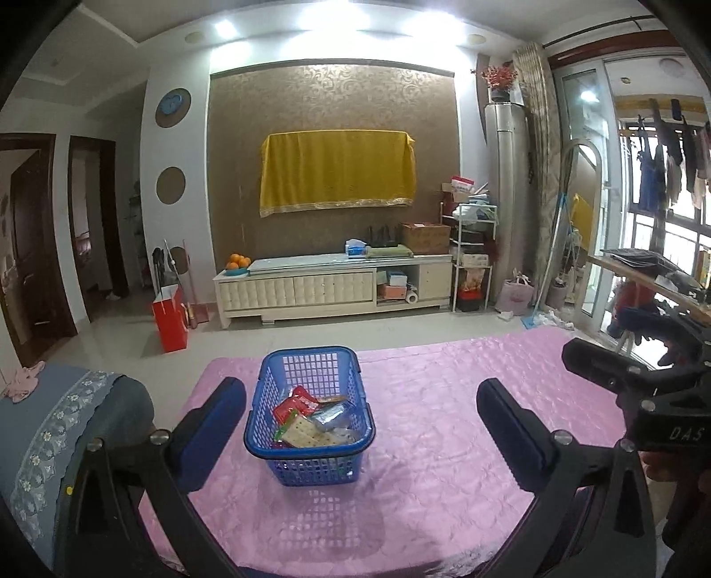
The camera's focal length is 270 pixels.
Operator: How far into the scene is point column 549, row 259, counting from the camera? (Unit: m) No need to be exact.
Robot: Estimated at 1.7 metres.
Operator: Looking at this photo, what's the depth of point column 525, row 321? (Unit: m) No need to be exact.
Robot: That's 1.7 metres.
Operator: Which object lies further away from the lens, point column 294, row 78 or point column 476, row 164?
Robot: Point column 476, row 164 is deeper.
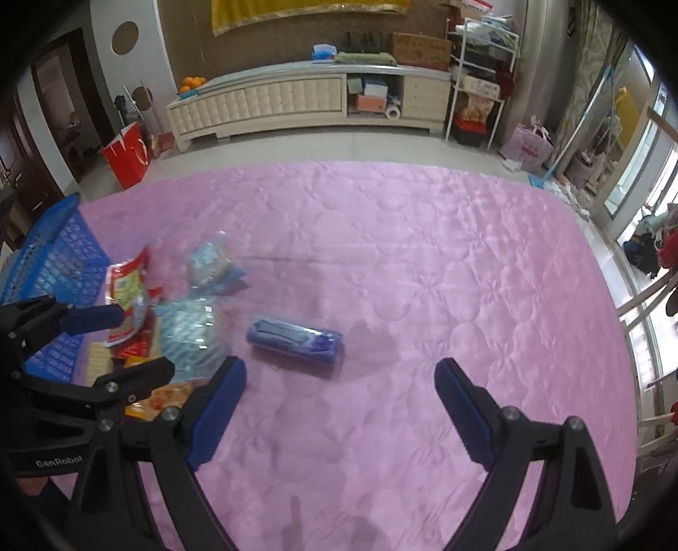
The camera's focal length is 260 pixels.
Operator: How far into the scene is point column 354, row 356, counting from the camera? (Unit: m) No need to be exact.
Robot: Estimated at 0.2 metres.
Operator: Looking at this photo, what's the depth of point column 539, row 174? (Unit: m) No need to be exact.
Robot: That's 1.1 metres.
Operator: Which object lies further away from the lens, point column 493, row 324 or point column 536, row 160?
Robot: Point column 536, row 160 is deeper.
